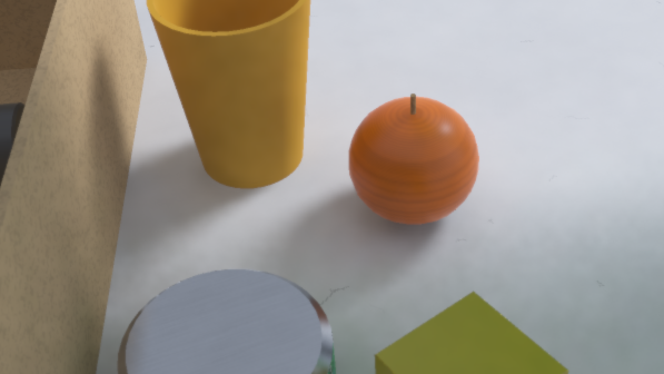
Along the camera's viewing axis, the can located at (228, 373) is 37.4 centimetres out.
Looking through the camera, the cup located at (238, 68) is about 44.3 centimetres away.
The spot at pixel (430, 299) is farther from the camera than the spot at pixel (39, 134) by 7.6 centimetres.
